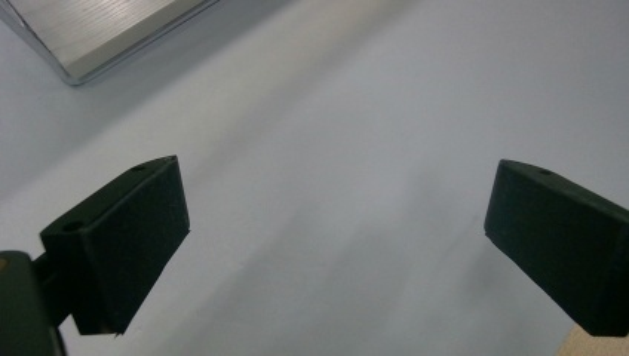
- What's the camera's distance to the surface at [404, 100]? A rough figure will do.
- 16 cm
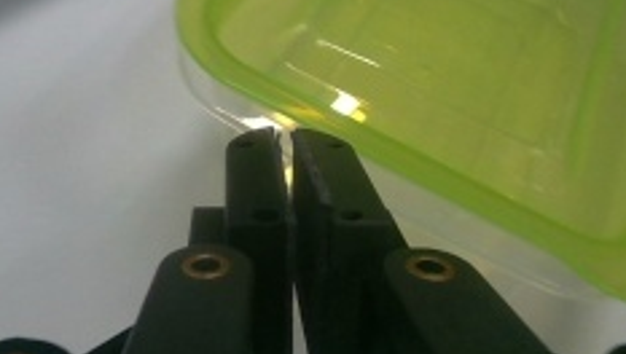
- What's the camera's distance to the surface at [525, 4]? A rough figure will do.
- 23 cm
